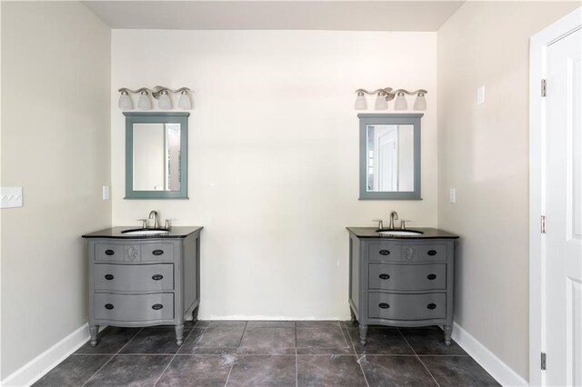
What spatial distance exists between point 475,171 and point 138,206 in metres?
2.90

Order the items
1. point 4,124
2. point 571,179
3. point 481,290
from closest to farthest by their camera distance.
point 571,179 < point 4,124 < point 481,290

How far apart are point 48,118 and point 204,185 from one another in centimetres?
120

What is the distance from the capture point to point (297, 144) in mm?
2607

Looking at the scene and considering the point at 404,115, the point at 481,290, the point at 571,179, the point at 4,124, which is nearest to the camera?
the point at 571,179

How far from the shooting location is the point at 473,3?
6.85ft

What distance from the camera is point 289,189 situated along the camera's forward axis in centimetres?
262

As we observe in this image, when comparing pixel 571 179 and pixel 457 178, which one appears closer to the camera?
pixel 571 179

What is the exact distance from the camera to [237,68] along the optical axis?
8.57 feet

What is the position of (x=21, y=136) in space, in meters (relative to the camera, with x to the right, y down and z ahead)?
(-1.71, -0.36, 1.75)

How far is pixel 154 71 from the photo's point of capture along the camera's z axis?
262 centimetres

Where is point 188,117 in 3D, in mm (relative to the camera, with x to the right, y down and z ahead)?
(-968, -718, 2604)

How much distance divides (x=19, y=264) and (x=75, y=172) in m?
0.76

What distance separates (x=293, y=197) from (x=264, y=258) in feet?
2.11

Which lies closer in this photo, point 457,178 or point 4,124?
point 4,124

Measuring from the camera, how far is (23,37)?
1.76 meters

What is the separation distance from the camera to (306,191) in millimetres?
2615

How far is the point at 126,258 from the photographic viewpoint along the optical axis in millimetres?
2107

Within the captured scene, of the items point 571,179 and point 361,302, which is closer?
point 571,179

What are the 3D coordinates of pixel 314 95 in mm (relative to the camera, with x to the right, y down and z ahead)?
(220, -927, 2609)

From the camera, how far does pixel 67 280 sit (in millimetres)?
2105

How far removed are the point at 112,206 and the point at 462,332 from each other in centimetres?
323

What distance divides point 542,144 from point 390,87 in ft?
4.55
